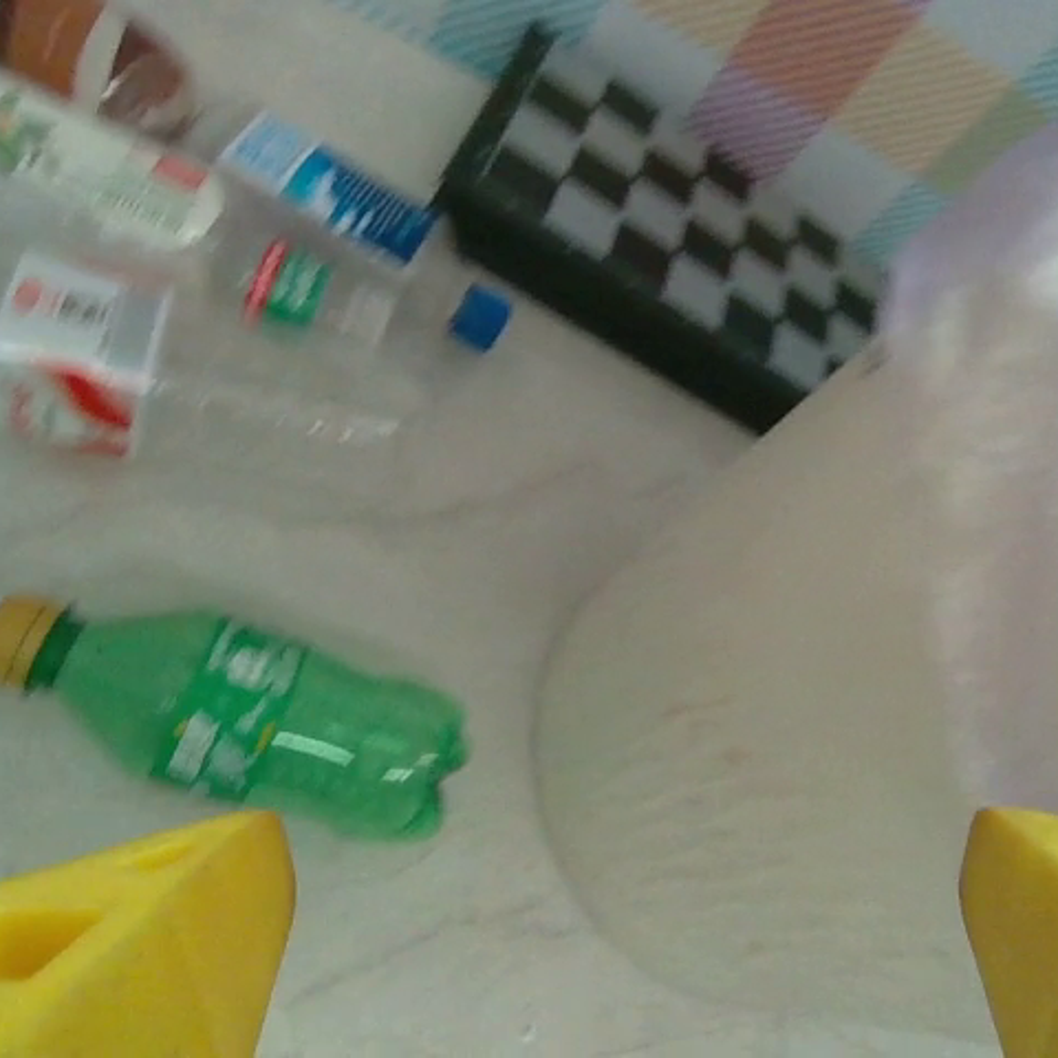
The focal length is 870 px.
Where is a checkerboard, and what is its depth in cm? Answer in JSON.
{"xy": [684, 263], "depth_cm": 52.3}
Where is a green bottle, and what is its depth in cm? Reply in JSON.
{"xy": [208, 704], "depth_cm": 27.5}
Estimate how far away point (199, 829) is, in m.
0.084
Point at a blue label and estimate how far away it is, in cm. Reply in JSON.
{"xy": [283, 159], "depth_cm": 38.5}
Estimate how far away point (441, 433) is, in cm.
43.5
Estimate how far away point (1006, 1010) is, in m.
0.086
